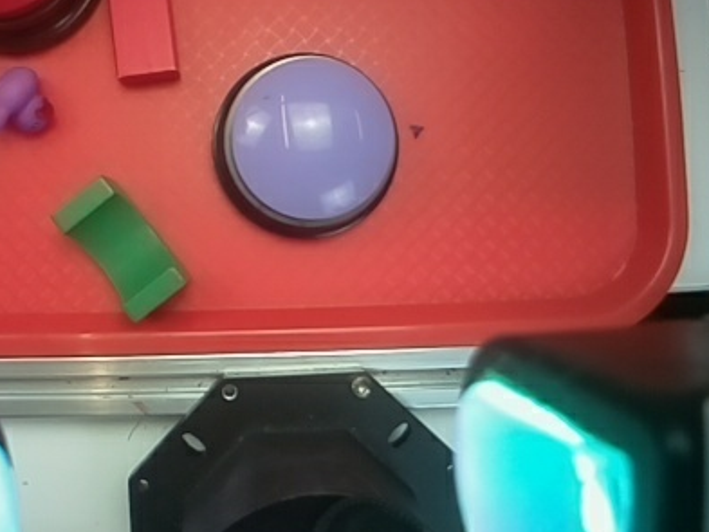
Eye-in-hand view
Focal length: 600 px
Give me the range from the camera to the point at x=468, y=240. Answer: 0.310 metres
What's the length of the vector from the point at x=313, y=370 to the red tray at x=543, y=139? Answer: 0.164 metres
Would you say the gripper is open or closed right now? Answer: It looks open.
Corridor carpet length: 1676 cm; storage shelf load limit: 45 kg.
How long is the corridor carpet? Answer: The corridor carpet is 1676 cm long.
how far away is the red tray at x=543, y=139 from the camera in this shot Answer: 0.316 metres
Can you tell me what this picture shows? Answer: A red tray holding a domed button, a curved block and a few other small items is seen from above, with dark robot parts along the bottom edge.
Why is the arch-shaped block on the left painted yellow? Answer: The arch-shaped block is actually green, not yellow.
